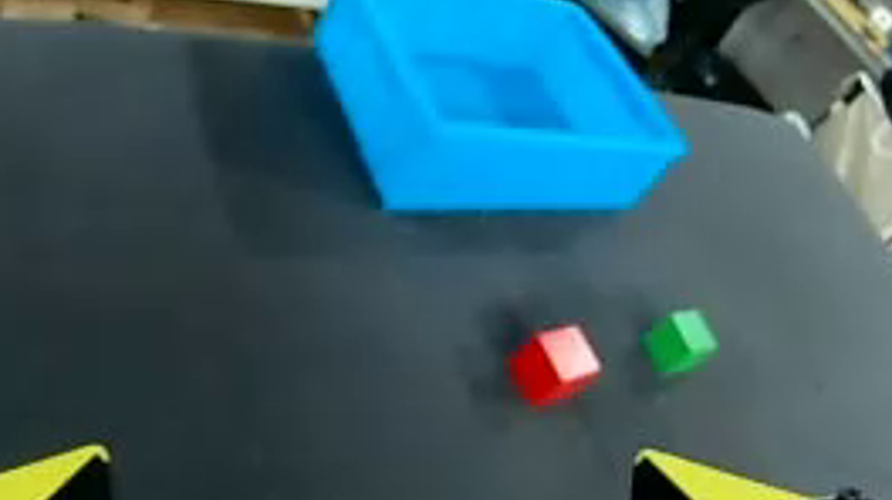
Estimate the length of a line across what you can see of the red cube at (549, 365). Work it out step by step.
True span ≈ 4.6 cm
Endpoints: (512, 384), (591, 345)
Span in the image = sqrt((591 - 512)^2 + (384 - 345)^2) = 88 px
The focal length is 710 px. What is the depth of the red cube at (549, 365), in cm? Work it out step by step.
Depth = focal length * true span / span in the image = 710 * 4.6 / 88 = 37.1 cm
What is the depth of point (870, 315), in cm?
60.5
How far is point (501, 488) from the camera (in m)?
0.316
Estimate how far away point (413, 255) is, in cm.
39.8
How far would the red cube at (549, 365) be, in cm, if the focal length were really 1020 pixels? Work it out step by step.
Depth = focal length * true span / span in the image = 1020 * 4.6 / 88 = 53.3 cm
